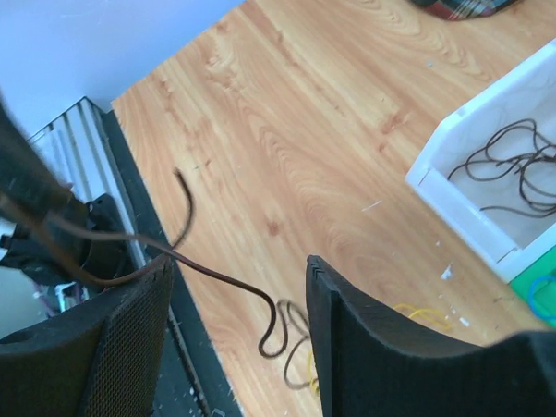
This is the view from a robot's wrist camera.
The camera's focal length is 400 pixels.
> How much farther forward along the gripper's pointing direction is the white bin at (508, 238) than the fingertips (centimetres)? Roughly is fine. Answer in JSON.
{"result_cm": 10}
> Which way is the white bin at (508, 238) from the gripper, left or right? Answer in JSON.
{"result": "right"}
